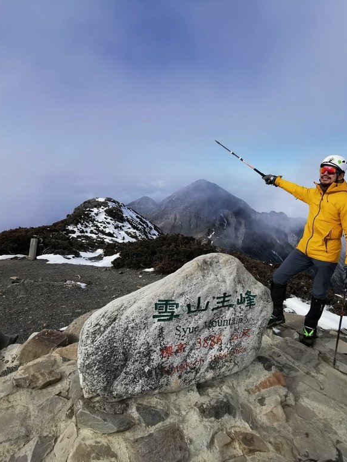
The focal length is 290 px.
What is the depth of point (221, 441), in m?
3.217
